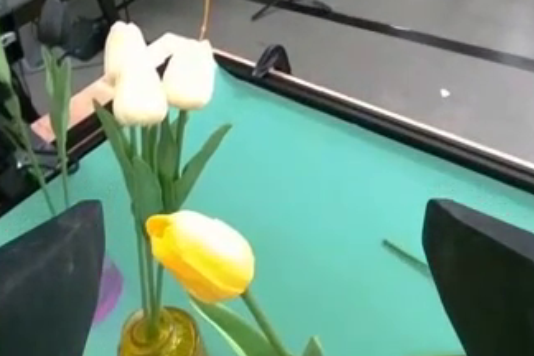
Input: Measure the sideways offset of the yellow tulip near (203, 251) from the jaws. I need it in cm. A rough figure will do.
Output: Roughly 2 cm to the left.
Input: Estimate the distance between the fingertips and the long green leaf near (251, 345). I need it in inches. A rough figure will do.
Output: It measures 6 in.
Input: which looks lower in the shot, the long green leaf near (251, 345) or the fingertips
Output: In the shot, the long green leaf near (251, 345) appears lower than the fingertips.
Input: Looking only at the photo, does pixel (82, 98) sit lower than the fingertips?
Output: No.
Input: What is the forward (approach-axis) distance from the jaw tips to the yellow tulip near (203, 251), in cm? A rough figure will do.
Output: Something like 8 cm.
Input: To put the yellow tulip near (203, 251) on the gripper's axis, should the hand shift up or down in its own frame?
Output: Move down.
